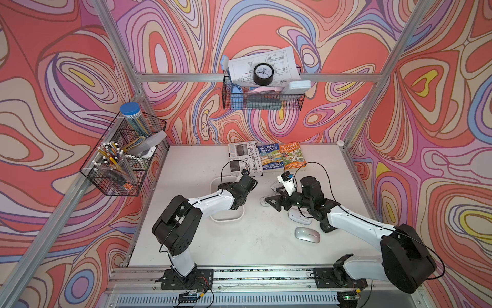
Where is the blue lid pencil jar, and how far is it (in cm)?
(139, 124), 74.7 cm
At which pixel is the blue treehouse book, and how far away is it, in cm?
(270, 155), 113.9 cm
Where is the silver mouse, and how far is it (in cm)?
(308, 234), 84.2 cm
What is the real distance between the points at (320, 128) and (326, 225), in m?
0.717
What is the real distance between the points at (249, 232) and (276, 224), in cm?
13.4
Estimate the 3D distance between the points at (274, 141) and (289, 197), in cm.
58.0
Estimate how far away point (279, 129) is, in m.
1.184
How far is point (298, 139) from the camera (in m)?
1.256
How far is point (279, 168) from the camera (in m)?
1.068
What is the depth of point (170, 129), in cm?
116.6
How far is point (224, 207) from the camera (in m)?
0.622
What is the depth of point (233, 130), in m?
1.180
